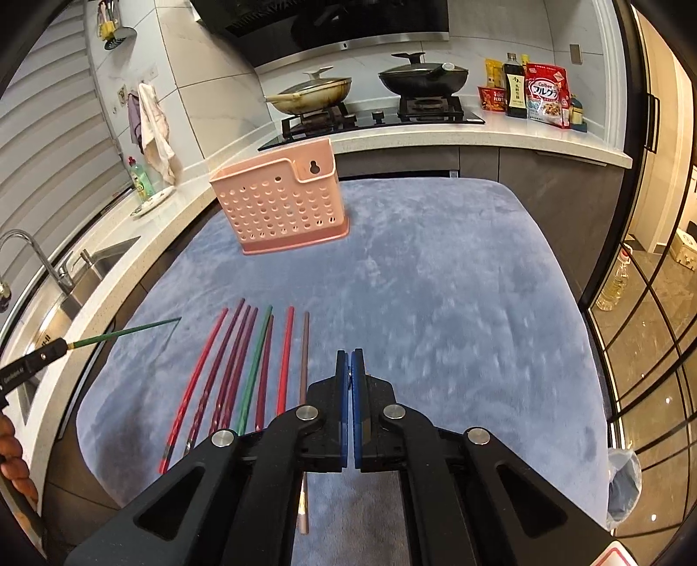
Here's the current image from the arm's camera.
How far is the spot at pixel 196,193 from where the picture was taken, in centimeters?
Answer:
63.7
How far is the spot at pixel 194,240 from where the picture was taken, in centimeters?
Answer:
53.1
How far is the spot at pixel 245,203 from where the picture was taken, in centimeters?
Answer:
36.1
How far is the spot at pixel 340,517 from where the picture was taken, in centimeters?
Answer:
15.7
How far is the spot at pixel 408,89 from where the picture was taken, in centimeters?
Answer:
68.8
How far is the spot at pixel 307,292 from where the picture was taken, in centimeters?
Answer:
33.9
